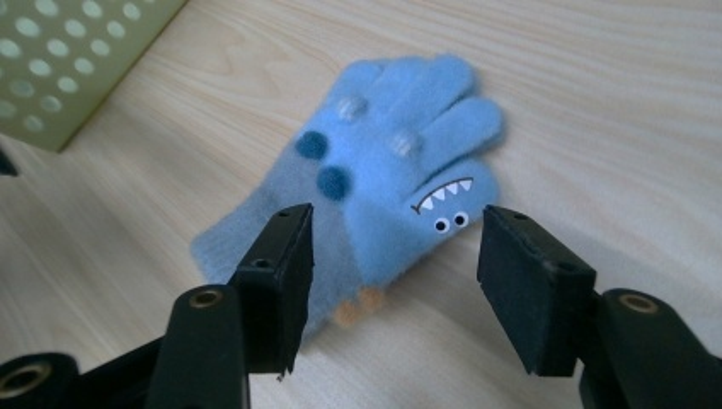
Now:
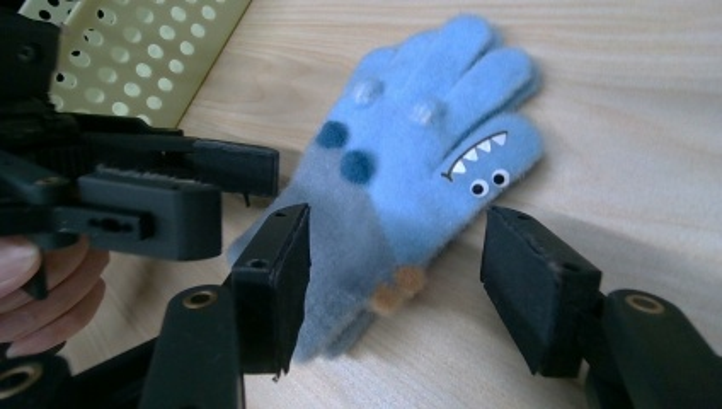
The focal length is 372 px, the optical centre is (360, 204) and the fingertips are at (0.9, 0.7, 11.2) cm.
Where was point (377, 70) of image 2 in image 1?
[361, 85]
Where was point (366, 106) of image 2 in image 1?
[349, 123]
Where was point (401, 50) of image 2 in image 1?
[387, 71]
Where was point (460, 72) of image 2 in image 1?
[440, 111]
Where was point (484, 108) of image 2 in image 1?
[456, 151]
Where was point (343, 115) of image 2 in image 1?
[324, 126]
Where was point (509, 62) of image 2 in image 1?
[484, 114]
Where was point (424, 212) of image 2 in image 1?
[392, 239]
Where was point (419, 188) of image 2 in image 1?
[390, 215]
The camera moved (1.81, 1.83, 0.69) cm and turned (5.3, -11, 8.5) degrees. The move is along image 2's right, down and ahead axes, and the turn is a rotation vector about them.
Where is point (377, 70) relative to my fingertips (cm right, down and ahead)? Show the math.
In image 1: (361, 85)
Lens distortion: small
Without the rotation = (361, 85) rotated by (-5.3, 11, -8.5) degrees = (417, 116)
Parallax in y = 116 - 70 = 46 px
Pixels from centre = 116 - 204 = -88 px
Depth = (focal length × move down - pixels from centre × move ahead) / parallax = (372 × 1.83 - (-88) × 0.69) / 46 = (680.76 - (-60.72)) / 46 = 741.48 / 46 = 16.1 cm
Right of the camera = (x - centre x) × depth / focal length = (377 - 360) × 16.1 / 372 = 0.7 cm
Down from the camera = (y - centre y) × depth / focal length = (70 - 204) × 16.1 / 372 = -5.8 cm
From the fingertips = (right, down, depth) - fingertips = (0.7, -5.8, 16.1) - (0.9, 0.7, 11.2) = (-0.2, -6.5, 4.9) cm
If I closed now, would that point be between the fingertips? no
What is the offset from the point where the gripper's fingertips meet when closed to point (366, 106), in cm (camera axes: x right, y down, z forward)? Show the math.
In image 1: (349, 123)
Lens distortion: small
Without the rotation = (349, 123) rotated by (-5.3, 11, -8.5) degrees = (411, 155)
Parallax in y = 155 - 106 = 49 px
Pixels from centre = 155 - 204 = -49 px
Depth = (focal length × move down - pixels from centre × move ahead) / parallax = (372 × 1.83 - (-49) × 0.69) / 49 = (680.76 - (-33.81)) / 49 = 714.57 / 49 = 14.6 cm
Right of the camera = (x - centre x) × depth / focal length = (366 - 360) × 14.6 / 372 = 0.2 cm
Down from the camera = (y - centre y) × depth / focal length = (106 - 204) × 14.6 / 372 = -3.8 cm
From the fingertips = (right, down, depth) - fingertips = (0.2, -3.8, 14.6) - (0.9, 0.7, 11.2) = (-0.7, -4.5, 3.4) cm
If I closed now, would that point be between the fingertips? no
